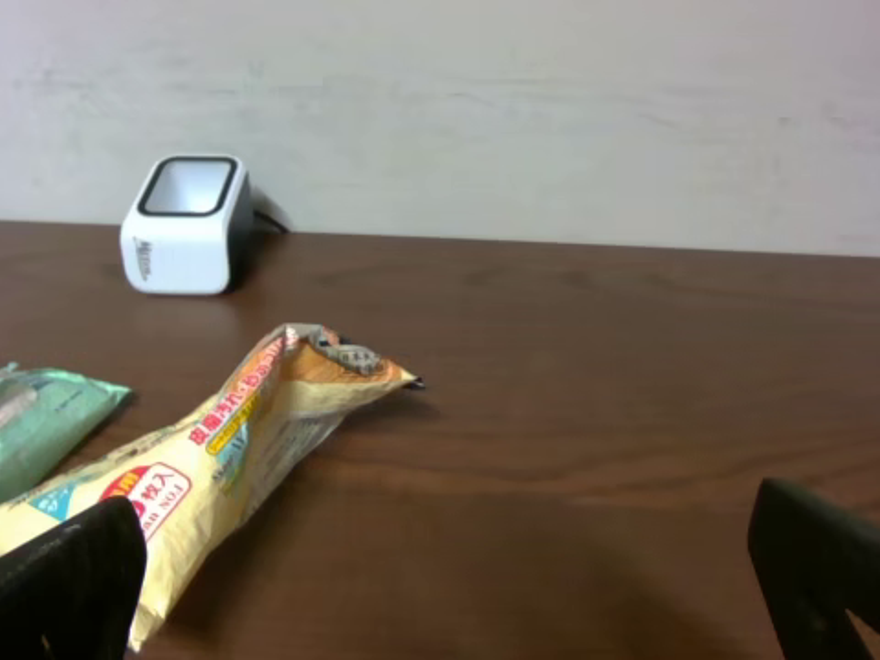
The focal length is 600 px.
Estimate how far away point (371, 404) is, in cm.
38.1
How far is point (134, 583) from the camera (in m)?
0.090
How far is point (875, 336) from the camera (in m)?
0.464
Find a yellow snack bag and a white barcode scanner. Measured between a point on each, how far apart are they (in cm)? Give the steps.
Yellow snack bag: pixel (197, 473), depth ≈ 23.5 cm
White barcode scanner: pixel (189, 213), depth ≈ 48.5 cm
Difference in the image plane ≈ 18.5 cm
Depth difference = 48.5 - 23.5 = 25.0 cm
Distance = sqrt(difference in the image plane^2 + depth difference^2) = sqrt(18.5^2 + 25.0^2) = 31.1 cm
